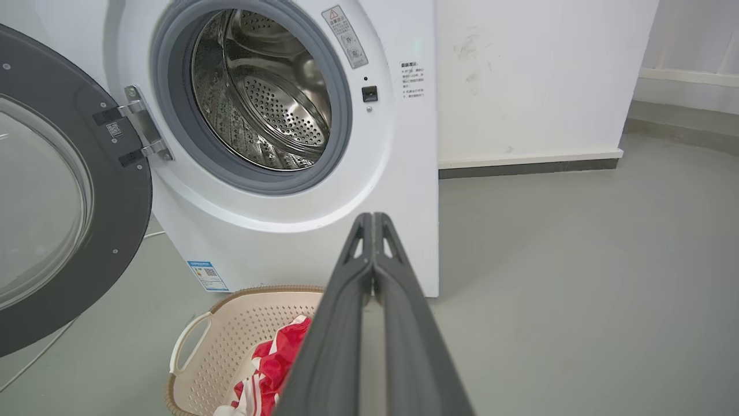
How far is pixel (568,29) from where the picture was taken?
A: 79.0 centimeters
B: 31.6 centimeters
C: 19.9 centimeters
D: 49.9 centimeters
A
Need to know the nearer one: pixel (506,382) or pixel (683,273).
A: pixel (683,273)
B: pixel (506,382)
B
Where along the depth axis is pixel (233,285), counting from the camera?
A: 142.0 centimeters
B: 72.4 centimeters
B
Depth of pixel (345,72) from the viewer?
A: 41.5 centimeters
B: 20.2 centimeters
A
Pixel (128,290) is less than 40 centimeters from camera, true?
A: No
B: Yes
A
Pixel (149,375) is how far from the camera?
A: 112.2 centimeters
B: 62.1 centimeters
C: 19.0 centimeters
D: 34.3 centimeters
B
